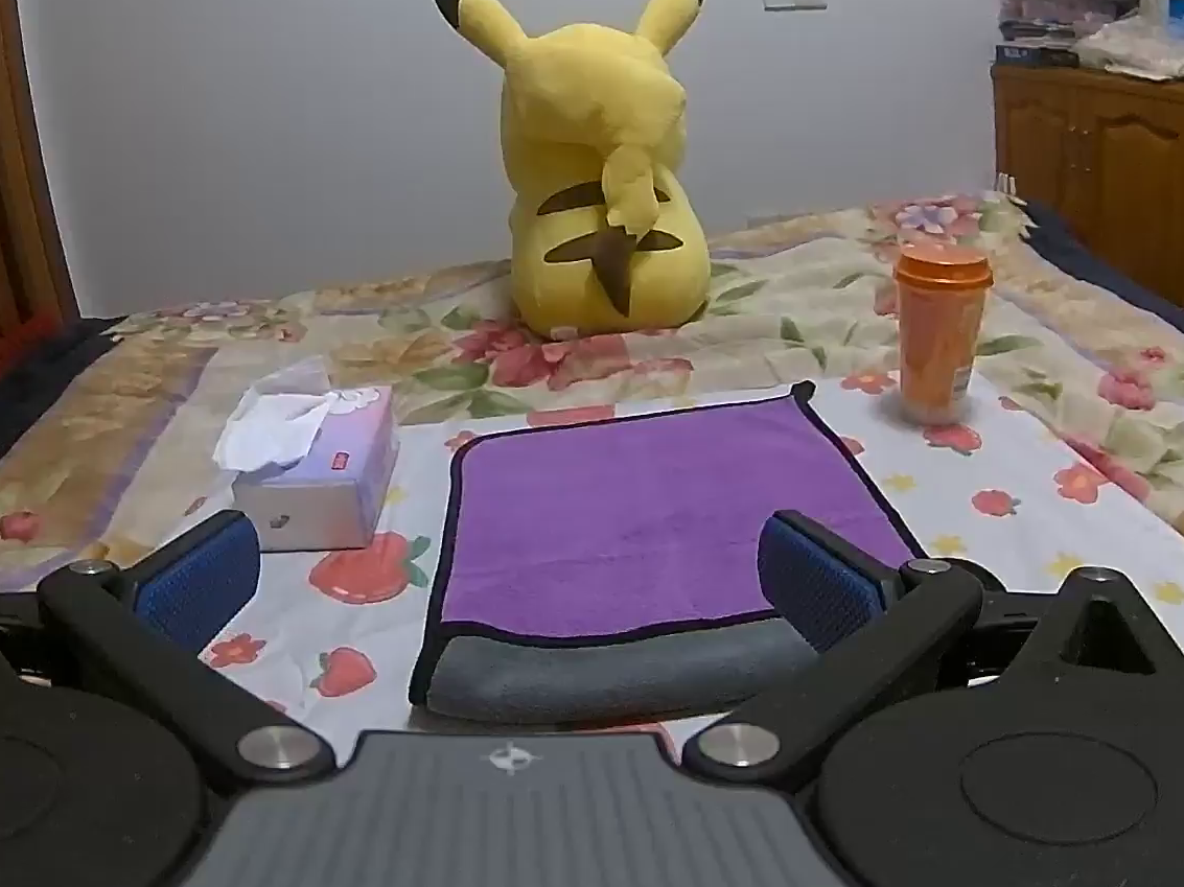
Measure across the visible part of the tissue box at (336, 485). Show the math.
Actual size: about 7.3 cm
Endpoints: (310, 447), (371, 538)
Size in the image = sqrt((371 - 310)^2 + (538 - 447)^2) = 110 px
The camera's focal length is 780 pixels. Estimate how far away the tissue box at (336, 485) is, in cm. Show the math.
Depth = focal length * actual size / size in the image = 780 * 7.3 / 110 = 51.8 cm
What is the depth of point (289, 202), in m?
1.843
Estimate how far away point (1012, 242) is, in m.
0.978
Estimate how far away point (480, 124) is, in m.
1.798
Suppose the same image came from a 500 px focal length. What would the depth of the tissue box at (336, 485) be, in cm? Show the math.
Depth = focal length * actual size / size in the image = 500 * 7.3 / 110 = 33.2 cm
